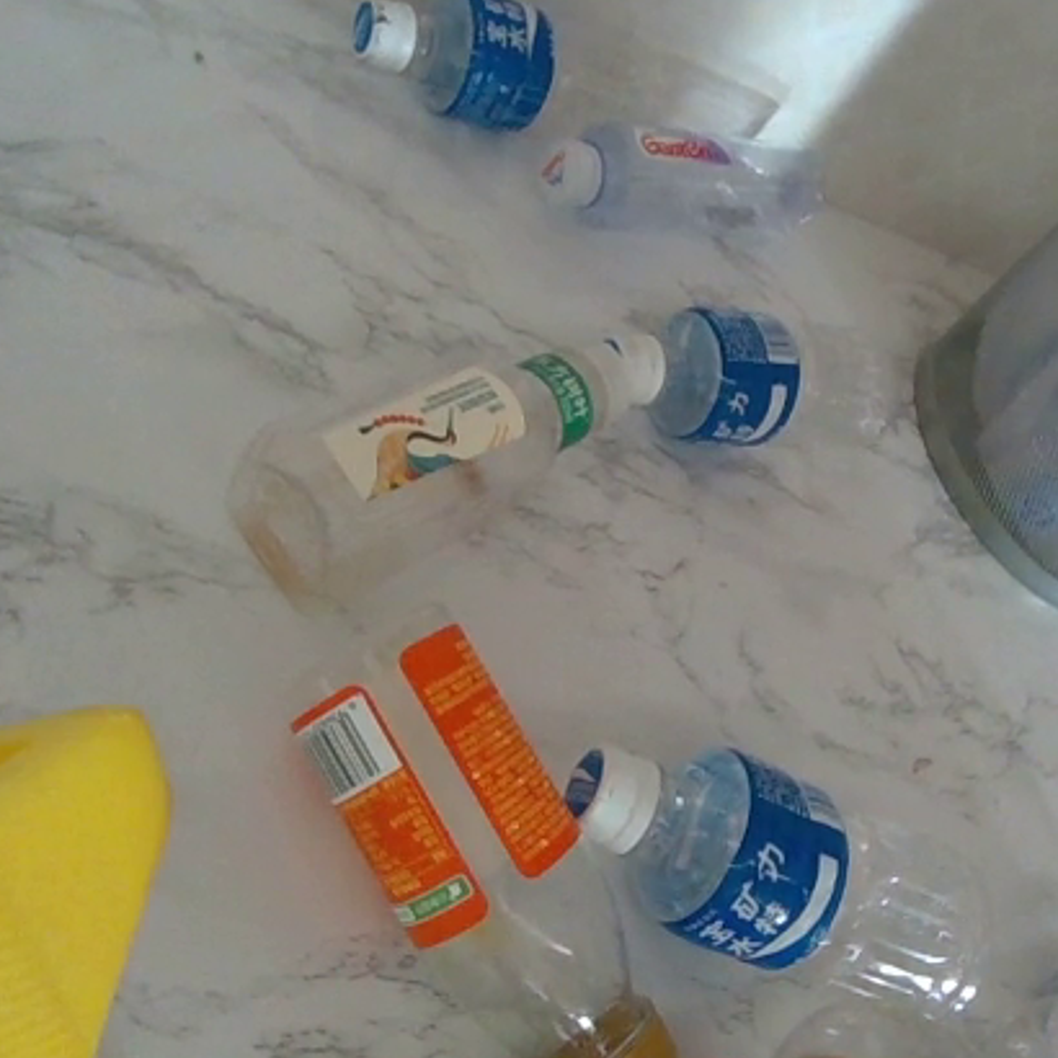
> What's the biggest dimension of the orange-label bottle at pixel (393, 819)? [cm]
Approximately 7.5 centimetres.
> Need depth of the orange-label bottle at pixel (393, 819) from the camera. [cm]
Approximately 28.2 centimetres.
